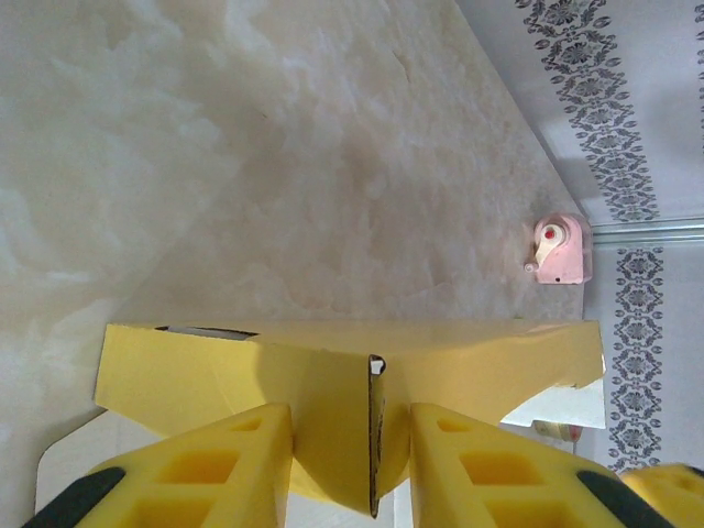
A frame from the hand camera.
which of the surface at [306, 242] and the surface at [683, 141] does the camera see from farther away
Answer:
the surface at [683, 141]
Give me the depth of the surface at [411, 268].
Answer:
around 0.333 meters
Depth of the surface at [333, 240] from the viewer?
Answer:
around 0.268 meters
